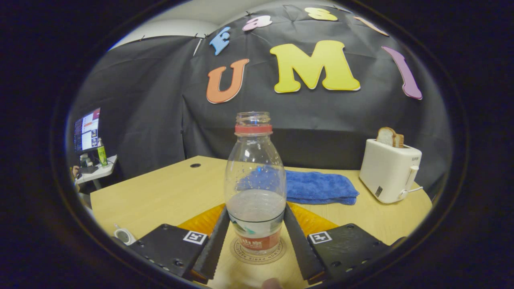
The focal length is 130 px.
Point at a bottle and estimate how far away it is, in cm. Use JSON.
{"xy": [254, 171], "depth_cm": 9.9}
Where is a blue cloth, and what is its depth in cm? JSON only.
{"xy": [315, 188], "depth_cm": 32.9}
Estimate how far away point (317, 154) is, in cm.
48.5
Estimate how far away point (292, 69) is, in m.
0.453
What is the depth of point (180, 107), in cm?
89.5
